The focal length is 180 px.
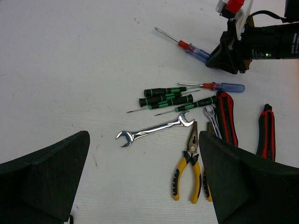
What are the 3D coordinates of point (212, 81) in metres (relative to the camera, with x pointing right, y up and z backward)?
(0.147, 0.078, -0.434)

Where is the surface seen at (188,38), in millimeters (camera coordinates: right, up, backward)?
(93, 190, -453)

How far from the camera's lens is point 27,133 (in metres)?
0.34

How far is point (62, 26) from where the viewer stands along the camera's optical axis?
1.328 feet

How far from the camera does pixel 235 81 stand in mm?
445

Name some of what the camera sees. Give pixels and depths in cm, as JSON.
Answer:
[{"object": "silver wrench", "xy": [154, 130], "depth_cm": 37.9}]

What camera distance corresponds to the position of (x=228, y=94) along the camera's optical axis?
0.43 meters

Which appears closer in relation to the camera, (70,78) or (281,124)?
(70,78)

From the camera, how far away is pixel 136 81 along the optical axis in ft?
1.32

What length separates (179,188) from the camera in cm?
36.0

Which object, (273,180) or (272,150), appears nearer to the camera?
(273,180)

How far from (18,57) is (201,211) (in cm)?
48.4

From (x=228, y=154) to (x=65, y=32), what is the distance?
43.6cm

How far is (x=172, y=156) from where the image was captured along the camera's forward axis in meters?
0.37

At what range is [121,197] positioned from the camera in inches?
13.35

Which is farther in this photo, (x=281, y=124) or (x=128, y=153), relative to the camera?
(x=281, y=124)

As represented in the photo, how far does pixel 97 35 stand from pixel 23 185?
404mm

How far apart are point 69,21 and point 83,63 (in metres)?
0.11
